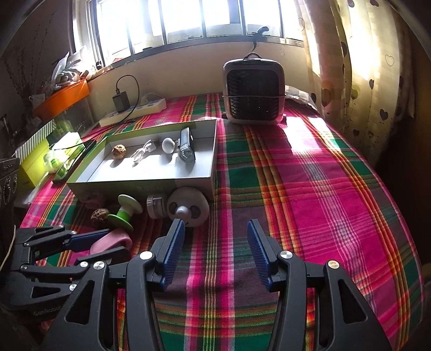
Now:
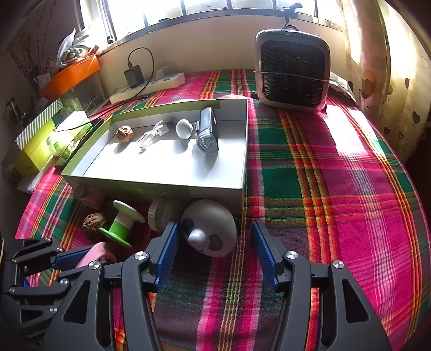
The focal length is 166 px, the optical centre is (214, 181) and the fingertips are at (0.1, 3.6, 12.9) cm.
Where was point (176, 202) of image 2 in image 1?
[165, 194]
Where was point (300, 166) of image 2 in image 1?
[258, 165]
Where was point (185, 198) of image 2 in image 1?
[172, 188]
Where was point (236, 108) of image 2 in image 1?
[208, 128]
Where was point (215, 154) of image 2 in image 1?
[193, 163]
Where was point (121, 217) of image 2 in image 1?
[125, 206]
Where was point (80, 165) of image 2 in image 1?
[82, 176]
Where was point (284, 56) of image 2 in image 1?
[246, 82]
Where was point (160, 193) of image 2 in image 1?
[154, 188]
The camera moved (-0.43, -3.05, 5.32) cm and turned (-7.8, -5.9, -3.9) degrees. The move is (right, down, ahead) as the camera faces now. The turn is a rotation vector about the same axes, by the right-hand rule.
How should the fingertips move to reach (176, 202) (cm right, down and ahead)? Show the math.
Same point in image 1: (165, 194)
Lens distortion: small
With the camera's turn undone = (165, 194) rotated by (7.8, 5.9, 3.9) degrees = (183, 169)
Shift in y = 169 - 202 = -33 px
Pixels from centre = 169 - 181 = -12 px
Depth = (focal length × move down - pixels from centre × move ahead) / shift = (166 × (-3.05) - (-12) × 5.32) / (-33) = (-506.3 - (-63.84)) / (-33) = -442.46 / (-33) = 13.4 cm
Right of the camera = (x - centre x) × depth / focal length = (176 - 214) × 13.4 / 166 = -3.1 cm
Down from the camera = (y - centre y) × depth / focal length = (202 - 181) × 13.4 / 166 = 1.7 cm
Offset = (right, down, depth) - fingertips = (-3.1, 1.7, 13.4) - (0.1, 3.6, 12.9) = (-3.2, -1.9, 0.5) cm
Between the fingers? maybe
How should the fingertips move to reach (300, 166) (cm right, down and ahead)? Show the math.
Same point in image 1: (258, 165)
Lens distortion: noticeable, but triangulation still works here
With the camera's turn undone = (258, 165) rotated by (7.8, 5.9, 3.9) degrees = (280, 145)
Shift in y = 145 - 166 = -21 px
Pixels from centre = 145 - 181 = -36 px
Depth = (focal length × move down - pixels from centre × move ahead) / shift = (166 × (-3.05) - (-36) × 5.32) / (-21) = (-506.3 - (-191.52)) / (-21) = -314.78 / (-21) = 15.0 cm
Right of the camera ≈ 8.6 cm
Down from the camera ≈ -1.4 cm
Offset = (right, down, depth) - fingertips = (8.6, -1.4, 15.0) - (0.1, 3.6, 12.9) = (8.5, -5.0, 2.1) cm
Between the fingers? no
